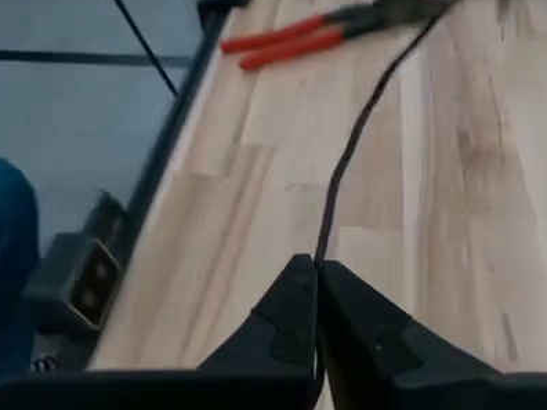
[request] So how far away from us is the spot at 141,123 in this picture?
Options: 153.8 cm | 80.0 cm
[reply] 153.8 cm
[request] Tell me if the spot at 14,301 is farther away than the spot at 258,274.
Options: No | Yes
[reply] Yes
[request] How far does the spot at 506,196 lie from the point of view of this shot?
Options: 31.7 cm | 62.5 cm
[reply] 31.7 cm
